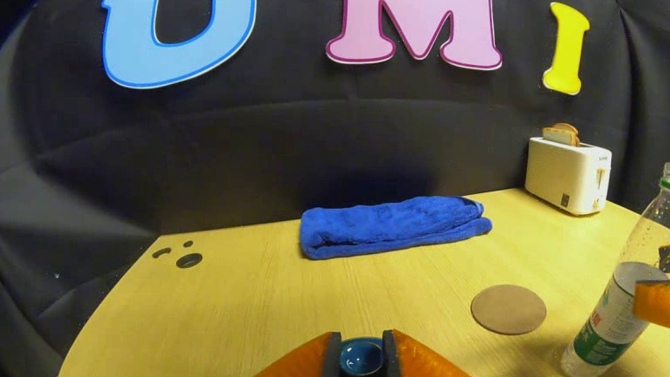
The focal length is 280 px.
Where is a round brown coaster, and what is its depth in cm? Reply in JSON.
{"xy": [507, 310], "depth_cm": 28.7}
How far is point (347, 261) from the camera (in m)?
0.451
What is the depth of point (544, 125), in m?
0.572
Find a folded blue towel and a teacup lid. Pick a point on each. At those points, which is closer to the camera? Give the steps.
Folded blue towel: pixel (393, 224), depth ~ 54.4 cm
Teacup lid: pixel (361, 355), depth ~ 11.7 cm
Compare the depths: 11.7 < 54.4
Answer: teacup lid
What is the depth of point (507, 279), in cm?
35.1
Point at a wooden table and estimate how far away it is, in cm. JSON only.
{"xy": [233, 307], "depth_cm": 33.8}
